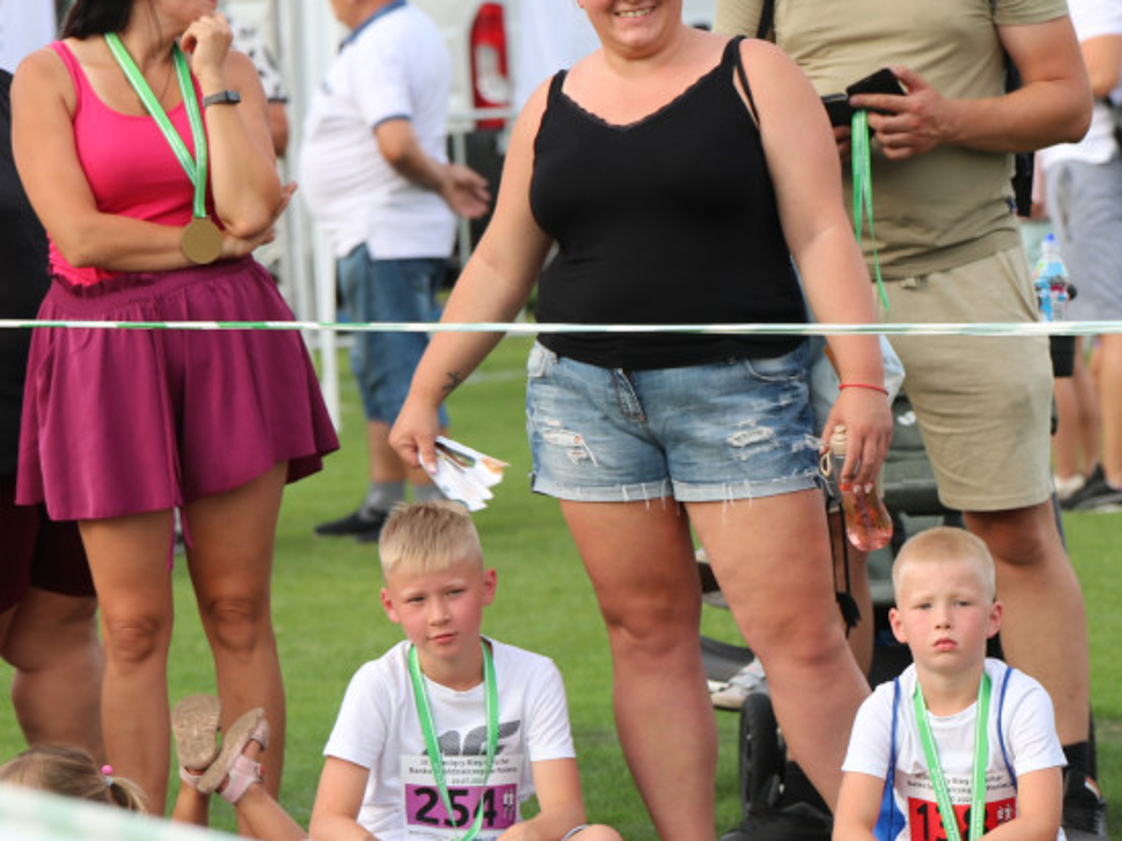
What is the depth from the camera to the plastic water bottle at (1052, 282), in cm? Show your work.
Edges: (1044, 237), (1062, 321)
True span parallel to the image plane ≈ 19.7 cm
Apparent span = √((1062 - 1044)² + (321 - 237)²) = 86 px
Focal length ≈ 5070 px
Distance = focal length · true span / apparent span = 5070 · 19.7 / 86 = 1161.4 cm
